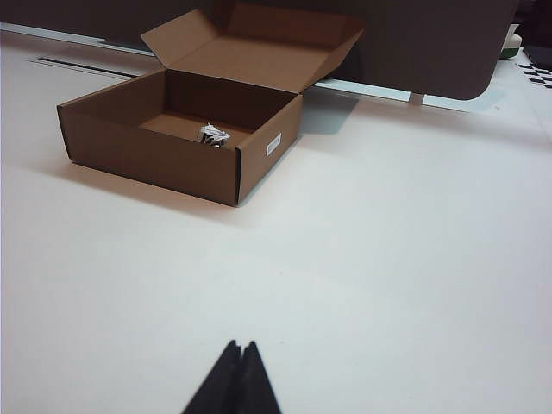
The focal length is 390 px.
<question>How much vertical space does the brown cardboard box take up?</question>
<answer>4.5 inches</answer>
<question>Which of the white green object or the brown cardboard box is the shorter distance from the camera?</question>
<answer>the brown cardboard box</answer>
